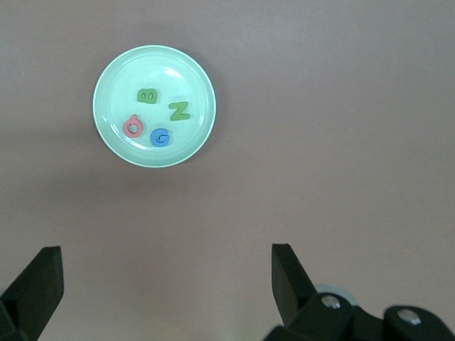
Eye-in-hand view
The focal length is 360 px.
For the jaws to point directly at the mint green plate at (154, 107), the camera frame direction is up.
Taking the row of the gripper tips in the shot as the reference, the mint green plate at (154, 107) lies above it.
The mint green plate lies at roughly 0.60 m from the camera.
